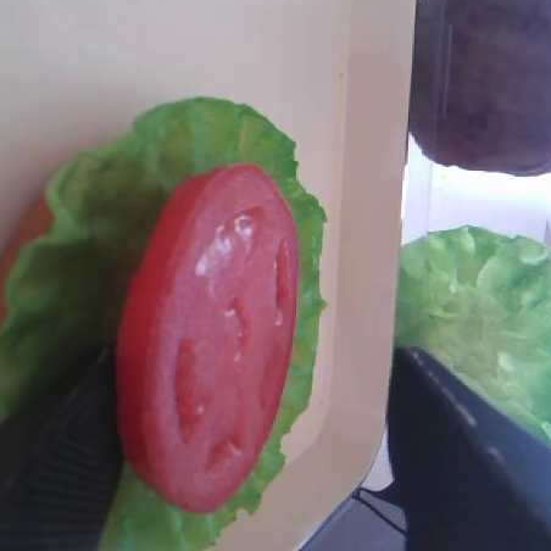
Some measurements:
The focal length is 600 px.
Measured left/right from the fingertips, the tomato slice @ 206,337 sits 10 millimetres left.
